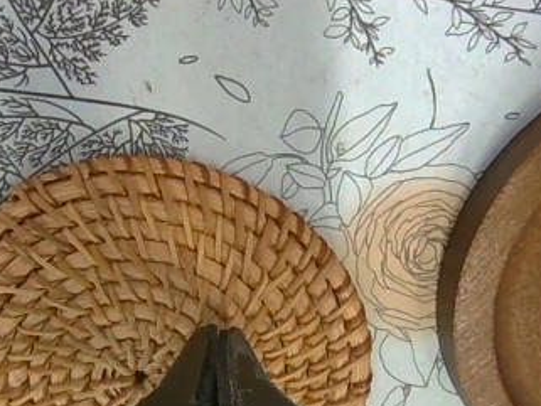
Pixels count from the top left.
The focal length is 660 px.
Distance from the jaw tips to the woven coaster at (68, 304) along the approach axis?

0.7 centimeters

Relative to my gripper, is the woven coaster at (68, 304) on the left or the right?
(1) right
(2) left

2

